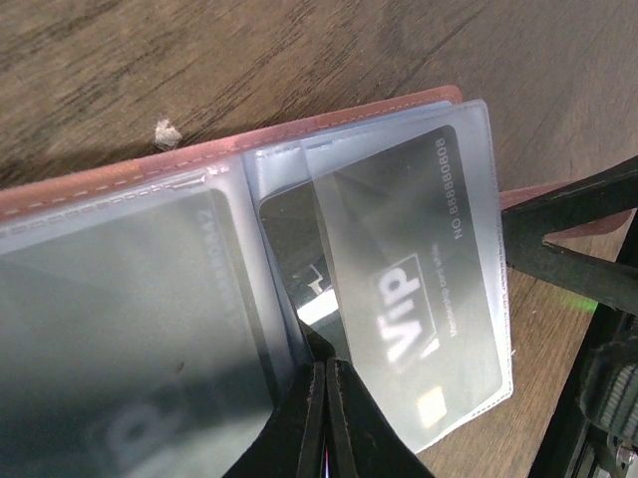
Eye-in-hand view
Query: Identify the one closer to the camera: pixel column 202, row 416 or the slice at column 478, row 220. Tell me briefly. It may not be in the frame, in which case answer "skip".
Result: skip
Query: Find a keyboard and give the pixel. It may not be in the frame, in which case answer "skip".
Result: skip
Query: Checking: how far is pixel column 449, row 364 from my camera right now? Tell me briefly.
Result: Approximately 11.2 cm.
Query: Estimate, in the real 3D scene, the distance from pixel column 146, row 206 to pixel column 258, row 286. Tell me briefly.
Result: The distance is about 2.6 cm.
